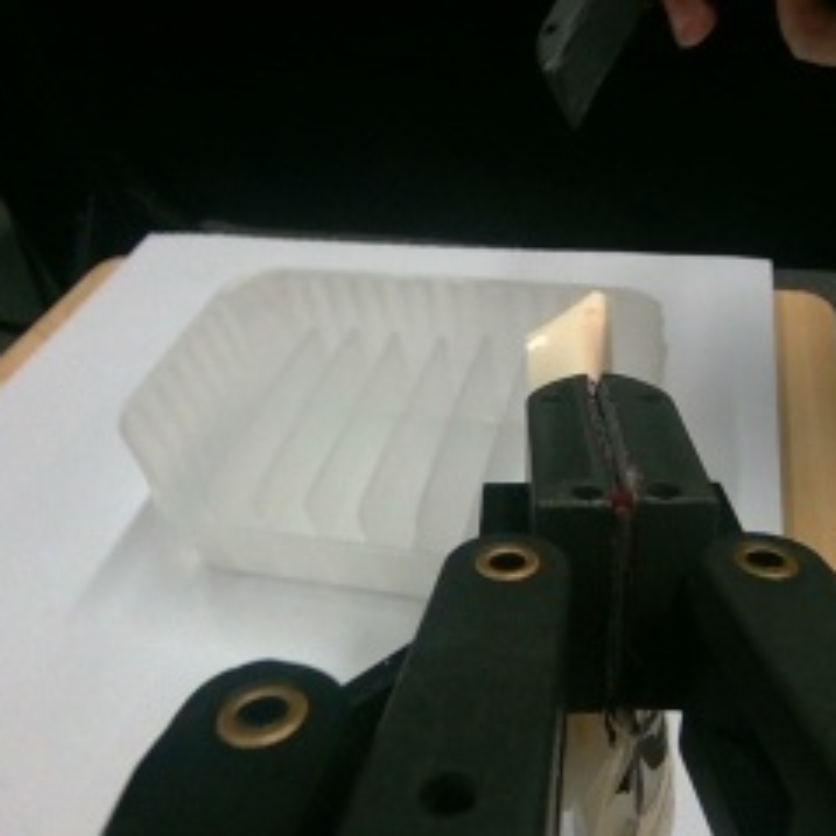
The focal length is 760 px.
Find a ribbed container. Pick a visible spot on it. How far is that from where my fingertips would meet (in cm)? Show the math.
Where the fingertips would meet: at (586, 467), depth ≈ 11.4 cm
Ribbed container: at (323, 424), depth ≈ 40.3 cm
Ahead = object depth − fingertip depth = 40.3 − 11.4 = 28.9 cm
Right of the fingertips ≈ -11.5 cm
Down from the fingertips ≈ -0.3 cm
Distance = √(ahead² + right² + down²) = √(28.9² + (-11.5)² + (-0.3)²) = 31.1 cm
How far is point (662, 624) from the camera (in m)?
0.082
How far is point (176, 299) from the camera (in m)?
0.562
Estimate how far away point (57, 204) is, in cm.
141.4
